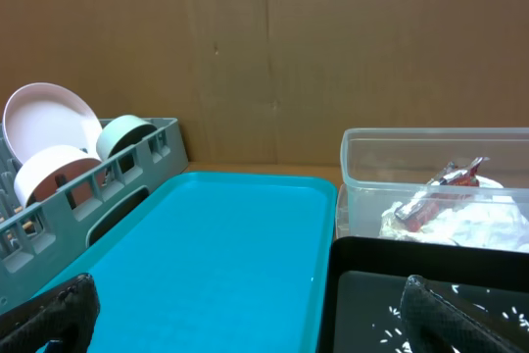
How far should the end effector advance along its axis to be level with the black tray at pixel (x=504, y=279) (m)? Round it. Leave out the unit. 0.17
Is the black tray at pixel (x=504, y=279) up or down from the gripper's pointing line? down
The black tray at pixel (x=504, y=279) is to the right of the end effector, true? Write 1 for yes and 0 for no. 1
